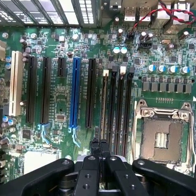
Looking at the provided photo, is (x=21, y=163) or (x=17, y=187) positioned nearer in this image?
(x=17, y=187)

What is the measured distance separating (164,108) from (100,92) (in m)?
0.09

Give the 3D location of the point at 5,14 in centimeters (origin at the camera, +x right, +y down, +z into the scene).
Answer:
(-11.0, -10.0, 18.2)

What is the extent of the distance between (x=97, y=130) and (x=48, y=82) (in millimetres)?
92

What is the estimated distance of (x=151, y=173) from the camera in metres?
0.10

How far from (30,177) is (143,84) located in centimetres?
16.8

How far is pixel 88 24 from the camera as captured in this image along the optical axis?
0.20m

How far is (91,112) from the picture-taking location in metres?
0.21

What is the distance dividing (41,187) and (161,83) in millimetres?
178

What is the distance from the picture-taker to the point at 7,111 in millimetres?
213

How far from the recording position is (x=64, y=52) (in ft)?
0.70

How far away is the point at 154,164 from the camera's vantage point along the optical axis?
0.336 feet

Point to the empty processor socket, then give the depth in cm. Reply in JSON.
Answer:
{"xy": [163, 141], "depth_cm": 21.3}

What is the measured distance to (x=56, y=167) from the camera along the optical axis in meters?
0.09

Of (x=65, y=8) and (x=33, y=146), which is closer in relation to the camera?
(x=65, y=8)

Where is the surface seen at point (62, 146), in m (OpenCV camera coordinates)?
(-0.049, 0.067, 0.216)

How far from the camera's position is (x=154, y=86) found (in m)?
0.21

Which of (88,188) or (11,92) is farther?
(11,92)
